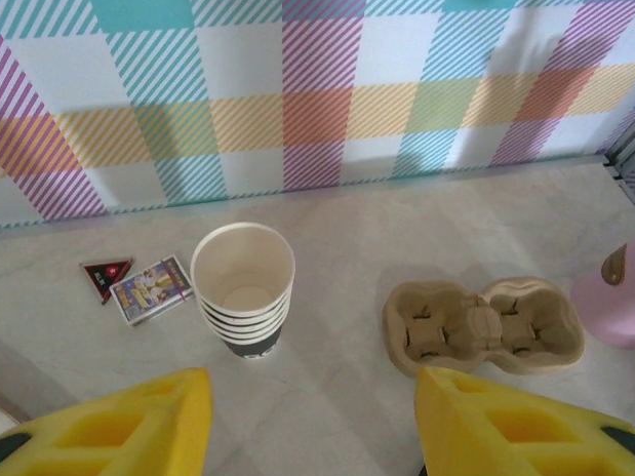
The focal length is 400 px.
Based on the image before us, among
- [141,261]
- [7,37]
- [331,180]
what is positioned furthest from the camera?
[331,180]

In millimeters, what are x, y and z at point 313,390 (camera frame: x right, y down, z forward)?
(-5, 174, 460)

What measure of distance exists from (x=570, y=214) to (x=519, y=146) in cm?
13.5

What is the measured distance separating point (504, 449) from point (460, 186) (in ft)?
2.060

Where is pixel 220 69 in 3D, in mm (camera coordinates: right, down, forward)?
(-107, -186, 438)

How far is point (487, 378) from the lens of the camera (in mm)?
480

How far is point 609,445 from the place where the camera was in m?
0.059

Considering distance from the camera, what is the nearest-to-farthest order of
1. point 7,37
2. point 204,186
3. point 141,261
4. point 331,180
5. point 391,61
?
point 7,37
point 391,61
point 141,261
point 204,186
point 331,180

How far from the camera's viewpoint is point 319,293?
526mm

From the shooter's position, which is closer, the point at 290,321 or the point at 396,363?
the point at 396,363

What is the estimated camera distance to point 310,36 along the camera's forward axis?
43.0 cm

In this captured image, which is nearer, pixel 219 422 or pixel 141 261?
pixel 219 422

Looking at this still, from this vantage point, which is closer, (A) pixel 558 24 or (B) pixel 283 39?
(B) pixel 283 39

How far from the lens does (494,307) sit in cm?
49.0

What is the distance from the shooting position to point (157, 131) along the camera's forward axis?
49.0cm

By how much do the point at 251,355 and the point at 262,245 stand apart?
157 millimetres

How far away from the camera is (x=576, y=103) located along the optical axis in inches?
23.93

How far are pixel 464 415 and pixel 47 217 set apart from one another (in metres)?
0.652

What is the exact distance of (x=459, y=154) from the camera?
64.7 cm

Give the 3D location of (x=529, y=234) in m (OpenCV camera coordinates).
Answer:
(0.315, -0.005, 0.600)

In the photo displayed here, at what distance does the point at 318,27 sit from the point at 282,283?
0.903 ft

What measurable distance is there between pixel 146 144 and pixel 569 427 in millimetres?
528

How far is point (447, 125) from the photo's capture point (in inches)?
23.23
